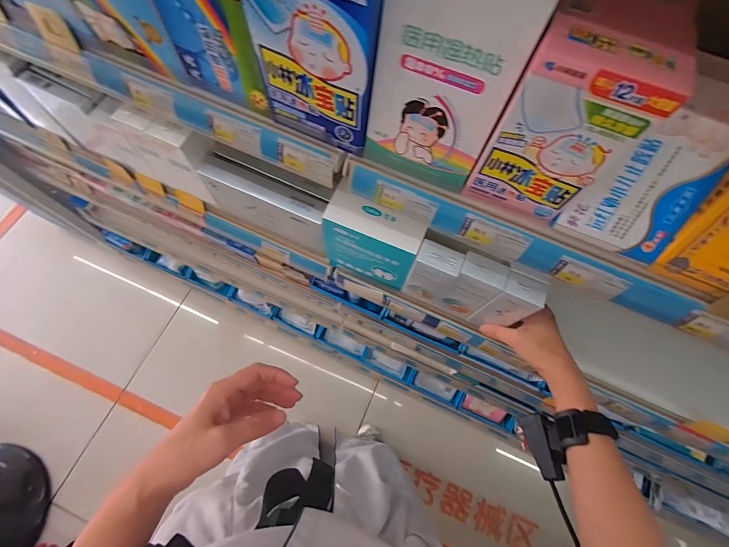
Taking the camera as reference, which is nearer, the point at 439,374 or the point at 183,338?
the point at 439,374

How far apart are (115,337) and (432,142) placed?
210.0 cm

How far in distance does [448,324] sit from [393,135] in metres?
0.31

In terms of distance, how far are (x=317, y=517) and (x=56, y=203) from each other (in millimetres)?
1229

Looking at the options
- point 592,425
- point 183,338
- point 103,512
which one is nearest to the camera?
point 103,512

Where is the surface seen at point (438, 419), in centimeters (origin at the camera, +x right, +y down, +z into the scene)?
(28.3, 55.4, 129.7)

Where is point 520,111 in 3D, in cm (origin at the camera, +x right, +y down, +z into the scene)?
(10.7, -11.2, 23.4)

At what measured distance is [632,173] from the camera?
0.28 meters

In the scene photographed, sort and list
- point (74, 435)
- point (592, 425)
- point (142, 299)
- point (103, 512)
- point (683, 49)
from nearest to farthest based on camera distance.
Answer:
1. point (683, 49)
2. point (103, 512)
3. point (592, 425)
4. point (74, 435)
5. point (142, 299)

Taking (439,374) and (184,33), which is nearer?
(184,33)

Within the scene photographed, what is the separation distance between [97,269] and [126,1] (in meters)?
1.84

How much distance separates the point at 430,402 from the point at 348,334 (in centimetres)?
37.0

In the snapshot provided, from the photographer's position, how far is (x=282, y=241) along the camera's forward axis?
0.53 m

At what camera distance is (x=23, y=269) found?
141.7 centimetres

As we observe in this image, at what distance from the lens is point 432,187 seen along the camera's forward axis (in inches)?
12.98

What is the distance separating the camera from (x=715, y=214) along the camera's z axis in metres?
0.26

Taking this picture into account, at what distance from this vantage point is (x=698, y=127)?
0.26 metres

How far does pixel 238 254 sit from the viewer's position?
2.409ft

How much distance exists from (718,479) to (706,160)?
2.375 feet

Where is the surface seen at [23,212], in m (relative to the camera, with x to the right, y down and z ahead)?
(-1.329, -0.236, 1.335)

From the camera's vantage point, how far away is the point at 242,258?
0.75 m

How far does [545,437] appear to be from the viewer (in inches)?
15.28

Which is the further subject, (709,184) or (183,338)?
(183,338)
